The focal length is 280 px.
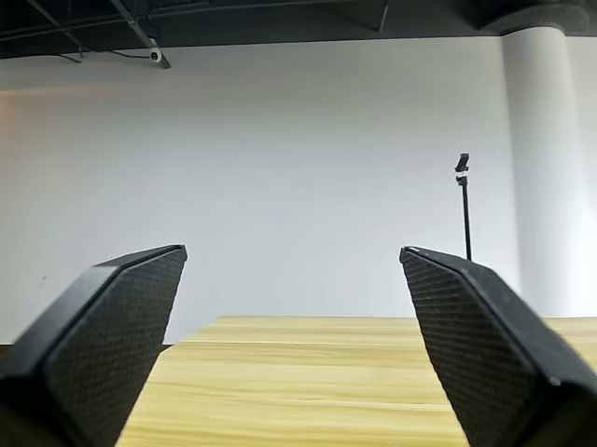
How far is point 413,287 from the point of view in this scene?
0.09 m

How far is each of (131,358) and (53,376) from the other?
0.02 m

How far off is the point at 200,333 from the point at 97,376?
785 mm

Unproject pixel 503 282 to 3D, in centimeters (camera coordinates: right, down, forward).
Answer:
(4.7, 1.0, 6.6)

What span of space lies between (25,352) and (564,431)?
0.307 ft

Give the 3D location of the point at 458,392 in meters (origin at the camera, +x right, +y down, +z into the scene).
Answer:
(0.039, 0.038, 0.070)

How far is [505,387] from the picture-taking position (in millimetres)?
56

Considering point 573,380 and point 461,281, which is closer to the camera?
point 573,380

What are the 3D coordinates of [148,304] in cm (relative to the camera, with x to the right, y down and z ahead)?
(-4.1, 1.8, 7.6)

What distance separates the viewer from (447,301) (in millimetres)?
73

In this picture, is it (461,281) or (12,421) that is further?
(461,281)

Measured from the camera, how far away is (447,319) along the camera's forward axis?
7.3cm

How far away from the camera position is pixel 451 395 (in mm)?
73

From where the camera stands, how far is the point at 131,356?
2.68 inches

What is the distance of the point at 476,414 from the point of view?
2.54 inches

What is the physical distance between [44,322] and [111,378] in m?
0.02

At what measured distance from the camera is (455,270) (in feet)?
0.23

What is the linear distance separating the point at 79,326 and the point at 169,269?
0.115 feet

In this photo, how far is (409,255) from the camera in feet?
0.31
